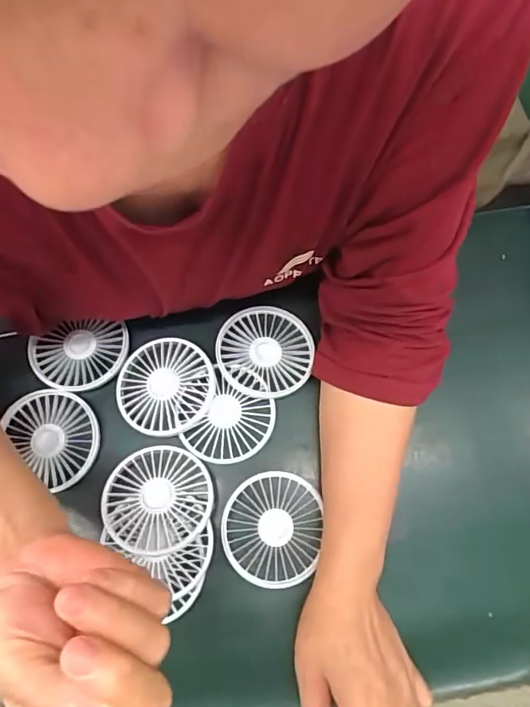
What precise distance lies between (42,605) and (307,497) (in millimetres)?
232

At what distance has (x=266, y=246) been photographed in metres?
0.31

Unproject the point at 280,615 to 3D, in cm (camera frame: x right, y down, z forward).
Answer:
(1.3, 20.9, 37.6)

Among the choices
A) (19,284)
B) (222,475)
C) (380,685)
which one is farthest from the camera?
(222,475)

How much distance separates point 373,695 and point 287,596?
0.299 feet

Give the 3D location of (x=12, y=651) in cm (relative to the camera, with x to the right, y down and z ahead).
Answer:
(-11.2, 13.2, 20.9)

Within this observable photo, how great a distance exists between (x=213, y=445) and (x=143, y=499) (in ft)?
0.24

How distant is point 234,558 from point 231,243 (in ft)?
0.82

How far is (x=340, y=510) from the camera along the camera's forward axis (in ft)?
1.20

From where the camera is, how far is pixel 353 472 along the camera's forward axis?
36.8cm

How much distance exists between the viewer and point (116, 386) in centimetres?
42.5

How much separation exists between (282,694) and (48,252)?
1.166ft

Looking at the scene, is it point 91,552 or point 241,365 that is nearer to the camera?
point 91,552

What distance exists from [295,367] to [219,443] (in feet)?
0.31

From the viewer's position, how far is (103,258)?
292 millimetres

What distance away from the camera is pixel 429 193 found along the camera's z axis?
0.887 ft

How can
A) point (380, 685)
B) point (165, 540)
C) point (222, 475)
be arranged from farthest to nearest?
point (222, 475)
point (165, 540)
point (380, 685)

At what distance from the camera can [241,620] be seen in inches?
14.68

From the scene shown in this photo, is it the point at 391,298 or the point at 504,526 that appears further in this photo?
the point at 504,526

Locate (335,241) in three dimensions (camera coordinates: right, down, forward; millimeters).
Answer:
(48, -77, 322)

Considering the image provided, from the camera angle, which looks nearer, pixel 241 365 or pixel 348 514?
pixel 348 514

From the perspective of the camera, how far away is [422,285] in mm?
344

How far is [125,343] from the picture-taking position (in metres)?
0.43
